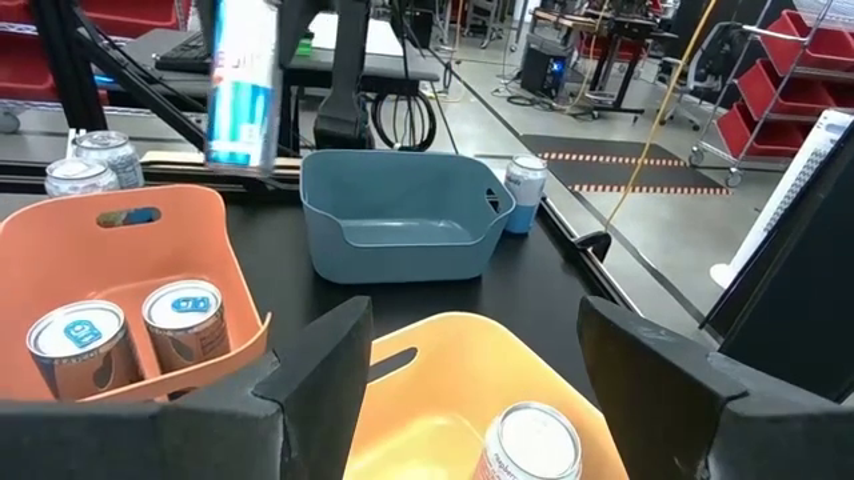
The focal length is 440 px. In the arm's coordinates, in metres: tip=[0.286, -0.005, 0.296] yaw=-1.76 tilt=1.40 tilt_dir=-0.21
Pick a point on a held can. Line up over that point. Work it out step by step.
Held can: at (243, 80)
Going straight down, the gripper lands: below the image
Error right in the image ≈ -0.154 m
Error up in the image ≈ 0.257 m
Image right, in the arm's axes = (cos(yaw), sin(yaw)) = (cos(-1.76), sin(-1.76)) = (-0.188, -0.982)
Image up, in the arm's axes = (-sin(yaw), cos(yaw)) = (0.982, -0.188)
Move = error right × image right + error up × image up = -0.154 × (-0.188, -0.982) + 0.257 × (0.982, -0.188) = (0.281, 0.103) m
Goal = tip + move = (0.286, -0.005) + (0.281, 0.103) = (0.567, 0.098) m
Length of the move = √(0.281² + 0.103²) = 0.299 m
Already lined up (within 0.02 m)? 0.299 ≥ 0.02, so no
